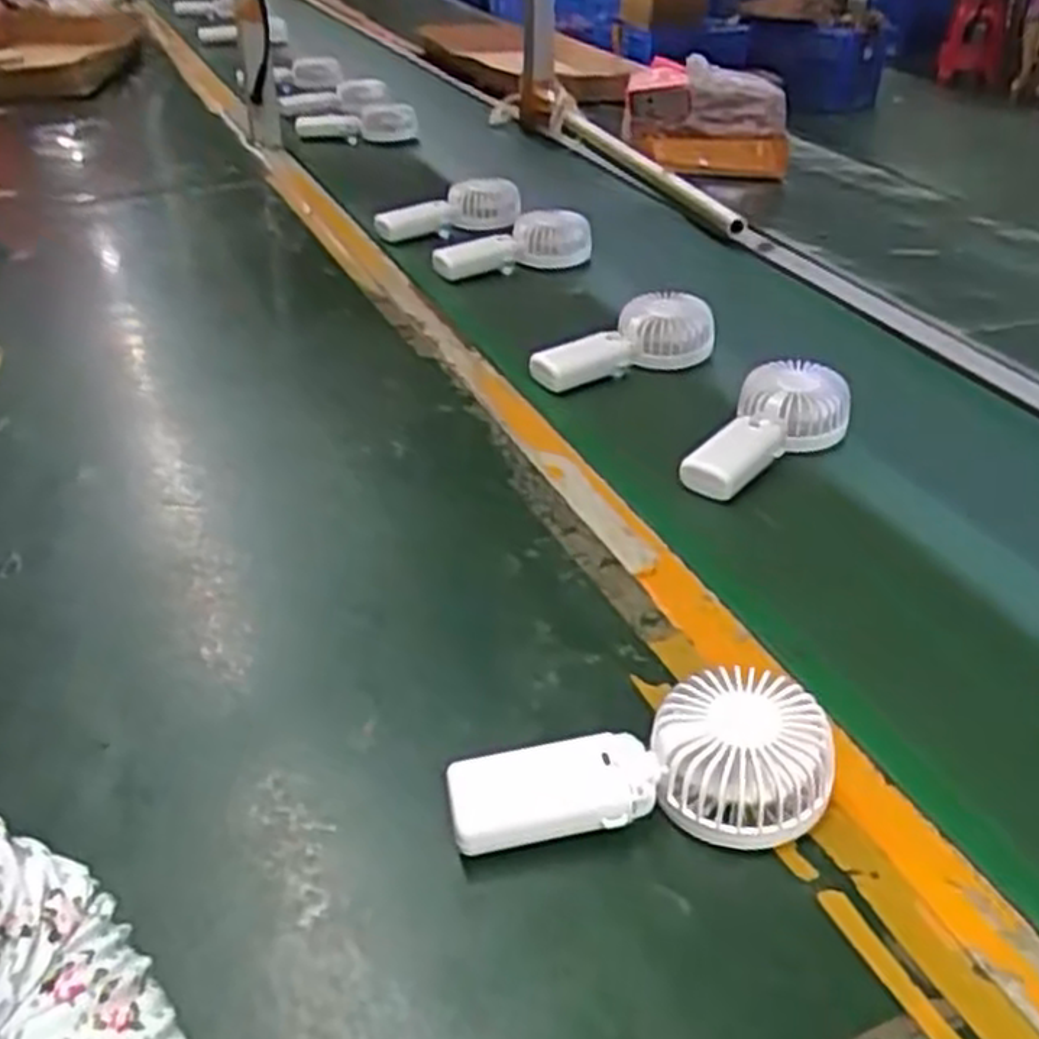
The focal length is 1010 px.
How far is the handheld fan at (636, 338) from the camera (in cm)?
92.5
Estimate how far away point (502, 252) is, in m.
1.101
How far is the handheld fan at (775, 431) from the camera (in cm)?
80.0
